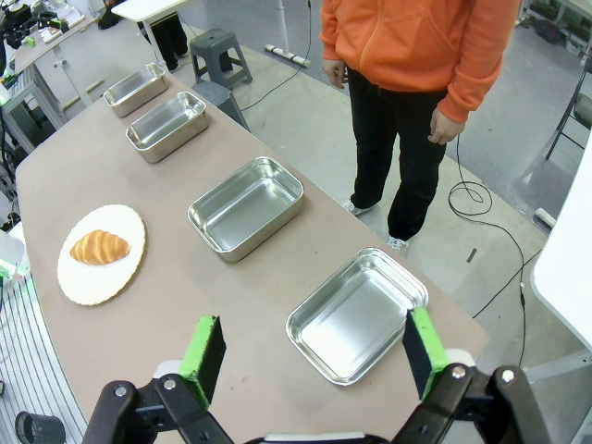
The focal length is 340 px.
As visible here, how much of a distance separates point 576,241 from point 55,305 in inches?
40.82

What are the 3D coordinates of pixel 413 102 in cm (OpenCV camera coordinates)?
(30.3, -32.6, 78.4)

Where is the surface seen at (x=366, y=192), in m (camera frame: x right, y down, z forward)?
(0.314, -0.160, 1.466)

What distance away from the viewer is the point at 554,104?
1861 millimetres

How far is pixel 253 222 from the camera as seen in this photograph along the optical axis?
58.7 cm

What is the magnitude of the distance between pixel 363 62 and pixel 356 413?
2.345 feet

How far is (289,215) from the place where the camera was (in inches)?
21.98

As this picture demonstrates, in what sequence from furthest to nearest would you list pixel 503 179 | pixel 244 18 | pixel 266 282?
pixel 244 18, pixel 503 179, pixel 266 282

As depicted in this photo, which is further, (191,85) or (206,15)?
(206,15)

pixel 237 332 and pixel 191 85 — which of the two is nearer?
pixel 237 332

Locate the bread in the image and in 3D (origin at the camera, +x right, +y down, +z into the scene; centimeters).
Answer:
(98, 246), at (-37.1, 3.4, 55.1)

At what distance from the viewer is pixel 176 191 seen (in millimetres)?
648

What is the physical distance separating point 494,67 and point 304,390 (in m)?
0.72

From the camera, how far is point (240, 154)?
67.8 cm

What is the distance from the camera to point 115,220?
61.8cm

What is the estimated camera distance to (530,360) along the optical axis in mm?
1102

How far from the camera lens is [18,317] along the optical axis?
0.70 meters

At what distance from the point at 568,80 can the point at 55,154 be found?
3.49m
